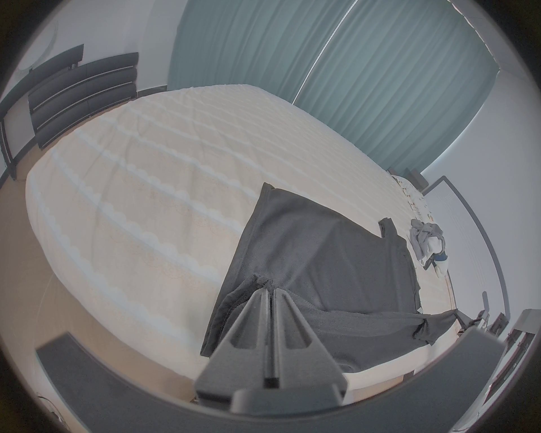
Q1. What's the camera's distance to the point at <166, 291>?
A. 130 millimetres
B. 78 millimetres
C. 46 millimetres
A1. A

Q2. Measured from the camera, is the point at <249, 228> farther than the point at <189, 125>?
A. Yes
B. No
A2. B

Q3. Which is farther out, the point at <387, 223> or the point at <346, 137>?
A. the point at <346, 137>
B. the point at <387, 223>
A3. A

Q4. Which has the larger depth value, the point at <375, 206> or the point at <361, 117>?
A. the point at <375, 206>
B. the point at <361, 117>
A4. B

Q5. what's the real distance the point at <249, 228> to the point at <375, 206>
A. 4235 millimetres
B. 2119 millimetres
C. 530 millimetres
D. 1060 millimetres
A5. C

Q6. If I drew a straight line from the point at <387, 223> to the point at <361, 117>, how long would it be?
A. 709 millimetres
B. 1335 millimetres
C. 2513 millimetres
A6. B

